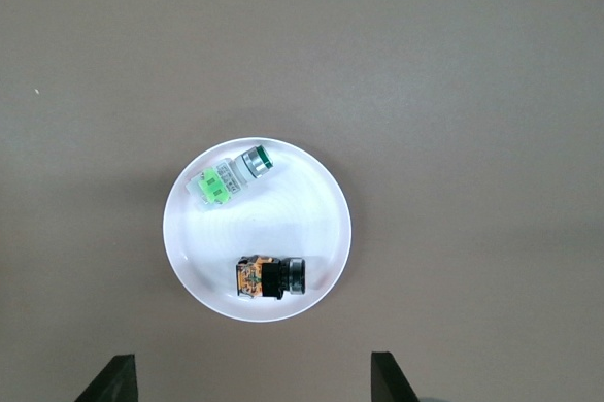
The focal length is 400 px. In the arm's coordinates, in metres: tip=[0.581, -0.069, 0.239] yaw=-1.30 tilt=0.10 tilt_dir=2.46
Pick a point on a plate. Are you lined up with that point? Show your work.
Plate: at (292, 212)
Where the gripper would land: (287, 231)
Error right in the image ≈ 0.005 m
Error up in the image ≈ 0.019 m
Image right, in the arm's axes = (cos(yaw), sin(yaw)) = (cos(-1.30), sin(-1.30)) = (0.267, -0.964)
Image up, in the arm's axes = (-sin(yaw), cos(yaw)) = (0.964, 0.267)
Move = error right * image right + error up * image up = 0.005 * (0.267, -0.964) + 0.019 * (0.964, 0.267) = (0.020, 0.000) m
Goal = tip + move = (0.581, -0.069) + (0.020, 0.000) = (0.601, -0.069) m
Distance to move = sqrt(0.020^2 + 0.000^2) = 0.02000 m
Lined up (within 0.02 m)? 0.02000 >= 0.02, so no
